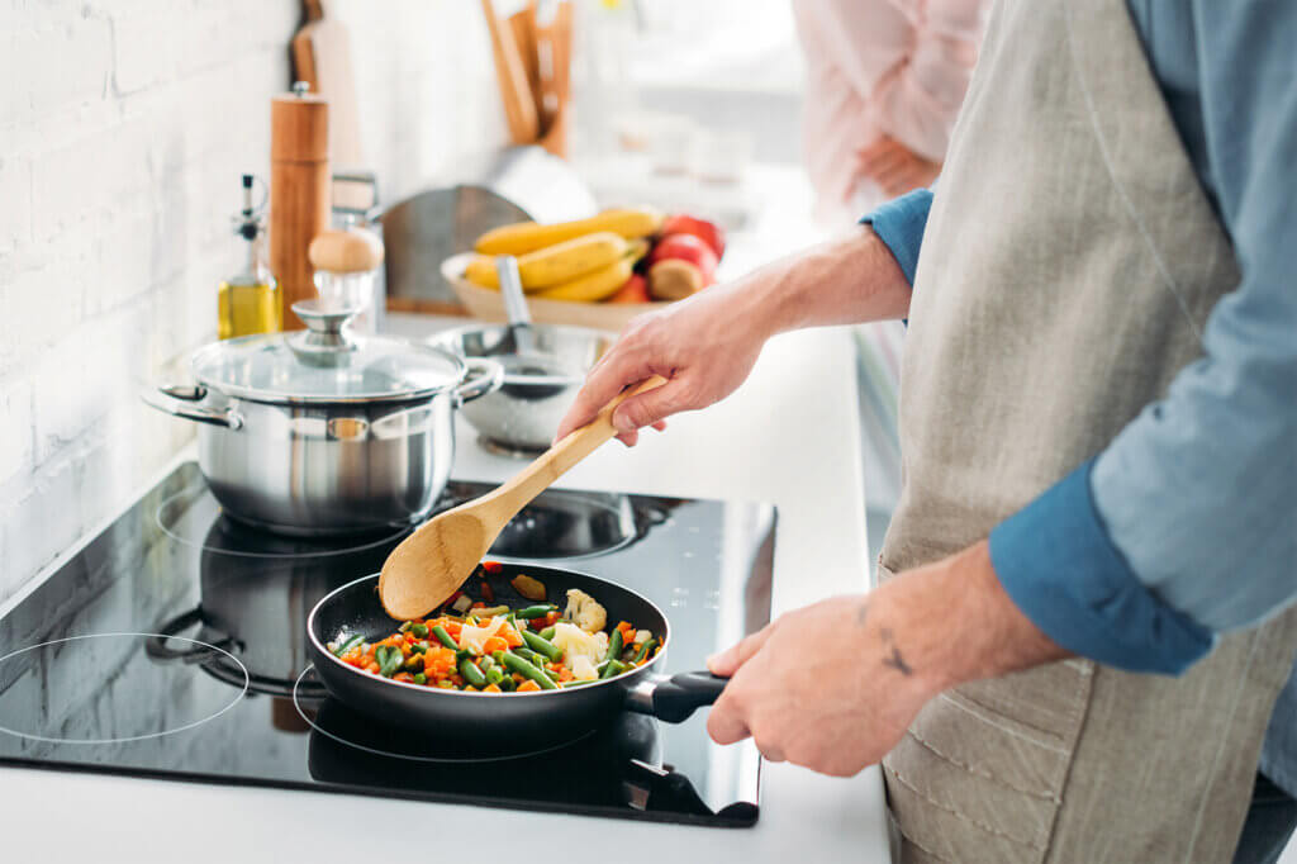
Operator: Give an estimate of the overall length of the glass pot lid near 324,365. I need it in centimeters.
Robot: approximately 22.7 centimeters
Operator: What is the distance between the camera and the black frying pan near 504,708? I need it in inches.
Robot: approximately 50.1 inches
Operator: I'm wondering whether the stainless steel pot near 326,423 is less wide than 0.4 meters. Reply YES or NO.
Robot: YES
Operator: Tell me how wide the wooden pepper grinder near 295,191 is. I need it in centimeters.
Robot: approximately 5.7 centimeters
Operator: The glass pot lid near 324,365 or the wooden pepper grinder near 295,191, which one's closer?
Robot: the glass pot lid
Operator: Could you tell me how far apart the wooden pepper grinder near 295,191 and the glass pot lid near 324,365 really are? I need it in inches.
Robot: approximately 14.4 inches
